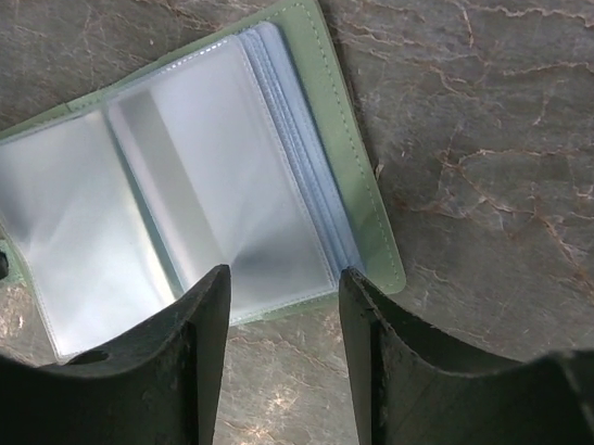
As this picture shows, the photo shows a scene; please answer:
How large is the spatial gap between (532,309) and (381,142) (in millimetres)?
78

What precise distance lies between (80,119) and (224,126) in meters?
0.061

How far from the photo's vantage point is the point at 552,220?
0.451 feet

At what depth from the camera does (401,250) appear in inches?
5.98

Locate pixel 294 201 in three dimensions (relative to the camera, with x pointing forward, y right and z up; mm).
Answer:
(148, -1, 7)

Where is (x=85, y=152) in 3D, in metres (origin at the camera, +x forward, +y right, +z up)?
(0.159, -0.080, 0.027)

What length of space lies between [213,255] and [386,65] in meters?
0.088

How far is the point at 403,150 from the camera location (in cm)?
14.2

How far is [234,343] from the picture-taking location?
18.0 cm

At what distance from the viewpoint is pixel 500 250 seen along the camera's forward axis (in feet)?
0.472

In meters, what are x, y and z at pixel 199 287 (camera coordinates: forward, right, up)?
(0.122, -0.028, -0.019)

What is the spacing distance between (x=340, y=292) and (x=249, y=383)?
0.072 m

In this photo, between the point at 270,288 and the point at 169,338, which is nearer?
the point at 169,338

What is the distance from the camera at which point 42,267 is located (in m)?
0.178

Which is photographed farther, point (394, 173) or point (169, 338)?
point (394, 173)

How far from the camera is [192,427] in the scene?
8.5cm

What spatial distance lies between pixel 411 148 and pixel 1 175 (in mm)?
164

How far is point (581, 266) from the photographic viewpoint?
0.139 meters

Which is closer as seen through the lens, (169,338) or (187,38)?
(169,338)

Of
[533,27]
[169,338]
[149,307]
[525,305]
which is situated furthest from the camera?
[149,307]

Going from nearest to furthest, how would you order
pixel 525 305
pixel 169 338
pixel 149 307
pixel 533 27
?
pixel 169 338, pixel 533 27, pixel 525 305, pixel 149 307

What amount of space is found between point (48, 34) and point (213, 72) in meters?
0.074

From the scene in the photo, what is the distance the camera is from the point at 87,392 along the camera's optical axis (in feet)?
0.144
